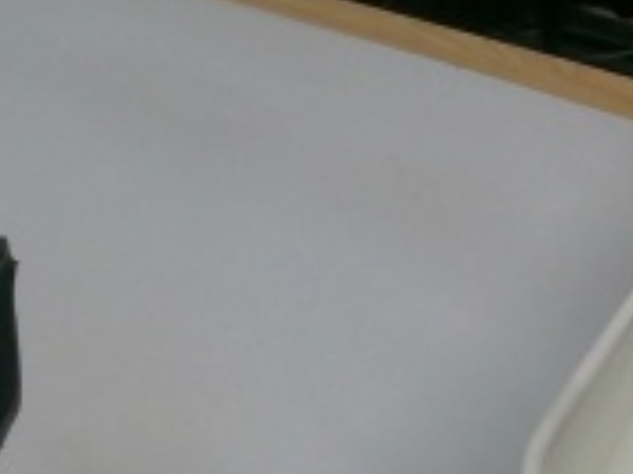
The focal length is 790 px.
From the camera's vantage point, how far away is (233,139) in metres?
0.395

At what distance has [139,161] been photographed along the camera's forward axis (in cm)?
37.6

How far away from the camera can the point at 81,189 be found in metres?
0.356

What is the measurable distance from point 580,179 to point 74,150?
0.244m

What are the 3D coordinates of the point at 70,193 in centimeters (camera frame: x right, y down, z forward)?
(-11.2, -2.0, 35.2)

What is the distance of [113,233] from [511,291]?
16.4cm

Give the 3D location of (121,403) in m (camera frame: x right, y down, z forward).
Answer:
(-0.065, 0.055, 0.257)

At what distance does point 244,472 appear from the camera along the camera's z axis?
23.7cm

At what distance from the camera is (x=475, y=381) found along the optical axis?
0.269m

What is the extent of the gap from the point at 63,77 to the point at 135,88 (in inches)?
1.81

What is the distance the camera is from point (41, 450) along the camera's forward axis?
9.49 inches

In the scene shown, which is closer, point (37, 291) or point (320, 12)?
point (37, 291)

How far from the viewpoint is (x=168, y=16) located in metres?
0.525

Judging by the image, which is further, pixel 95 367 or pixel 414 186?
pixel 414 186

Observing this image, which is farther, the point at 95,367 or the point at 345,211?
the point at 345,211

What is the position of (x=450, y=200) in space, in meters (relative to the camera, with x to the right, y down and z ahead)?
(0.059, -0.016, 0.357)

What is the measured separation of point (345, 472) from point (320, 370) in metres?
0.042

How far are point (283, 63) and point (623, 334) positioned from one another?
0.345 meters

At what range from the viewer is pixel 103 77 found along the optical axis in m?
0.447

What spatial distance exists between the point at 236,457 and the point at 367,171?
17.2cm

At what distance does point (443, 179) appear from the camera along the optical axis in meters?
0.371

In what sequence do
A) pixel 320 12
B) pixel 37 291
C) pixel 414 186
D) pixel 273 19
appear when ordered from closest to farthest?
pixel 37 291
pixel 414 186
pixel 273 19
pixel 320 12

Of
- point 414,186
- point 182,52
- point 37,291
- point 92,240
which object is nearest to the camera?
point 37,291
